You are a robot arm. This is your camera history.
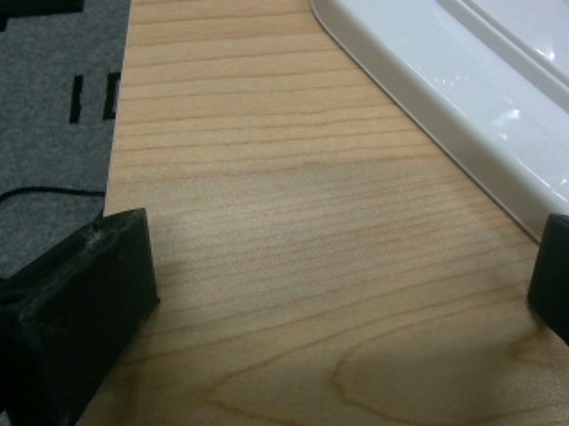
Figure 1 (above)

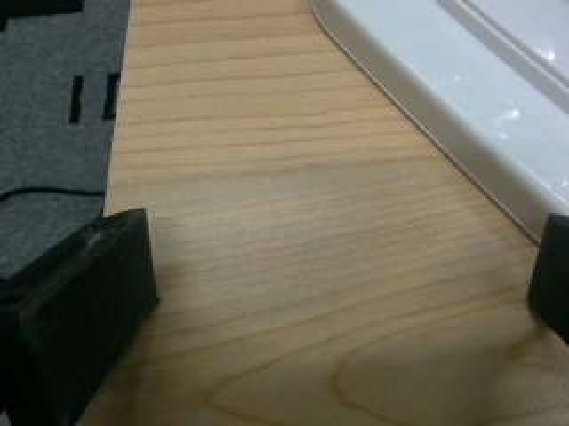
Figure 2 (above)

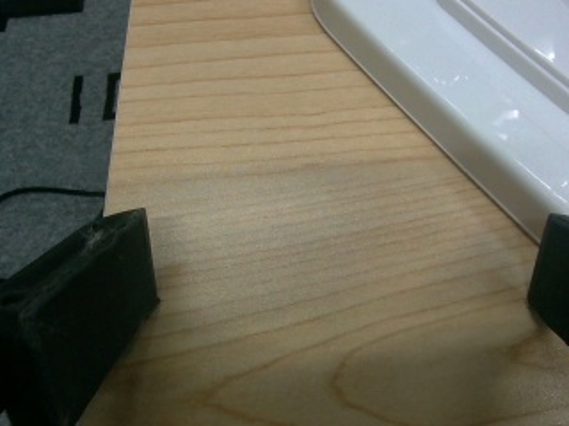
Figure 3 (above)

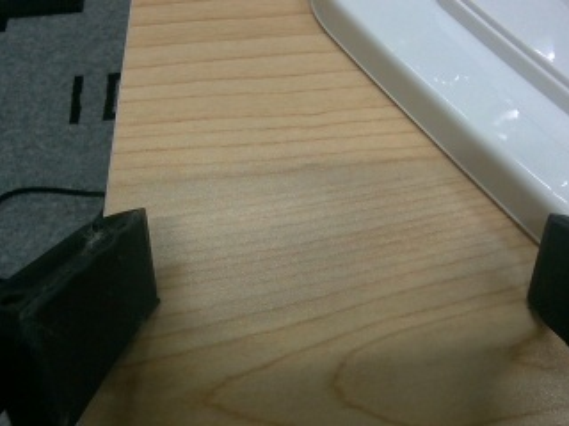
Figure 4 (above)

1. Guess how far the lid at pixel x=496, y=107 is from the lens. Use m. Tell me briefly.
Estimated at 0.108 m.
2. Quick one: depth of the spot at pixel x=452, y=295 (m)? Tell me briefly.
Somewhere near 0.097 m.
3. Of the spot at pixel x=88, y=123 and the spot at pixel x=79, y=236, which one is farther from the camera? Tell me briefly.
My answer is the spot at pixel x=88, y=123.
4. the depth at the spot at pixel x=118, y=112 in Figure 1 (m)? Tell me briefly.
I'd say 0.126 m.
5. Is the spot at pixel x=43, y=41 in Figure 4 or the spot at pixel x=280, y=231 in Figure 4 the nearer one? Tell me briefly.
The spot at pixel x=280, y=231 in Figure 4 sits closer.
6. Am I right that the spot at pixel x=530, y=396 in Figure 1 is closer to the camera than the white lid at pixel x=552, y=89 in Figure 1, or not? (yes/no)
Yes.
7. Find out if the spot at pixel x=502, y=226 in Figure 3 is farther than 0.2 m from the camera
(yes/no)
No.
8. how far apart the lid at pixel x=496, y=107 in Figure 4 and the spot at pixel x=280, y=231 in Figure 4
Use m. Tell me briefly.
0.072 m
